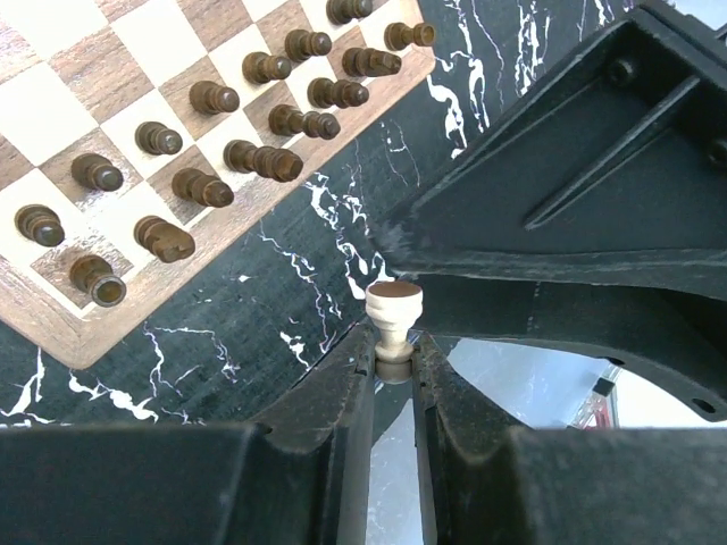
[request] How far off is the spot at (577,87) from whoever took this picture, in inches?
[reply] 4.6 in
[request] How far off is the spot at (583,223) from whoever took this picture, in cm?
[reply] 10.7 cm
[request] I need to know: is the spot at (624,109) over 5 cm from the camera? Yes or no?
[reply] yes
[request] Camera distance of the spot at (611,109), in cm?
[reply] 11.5 cm
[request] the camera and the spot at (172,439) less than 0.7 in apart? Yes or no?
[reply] no
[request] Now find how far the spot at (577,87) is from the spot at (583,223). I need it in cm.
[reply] 3.5 cm
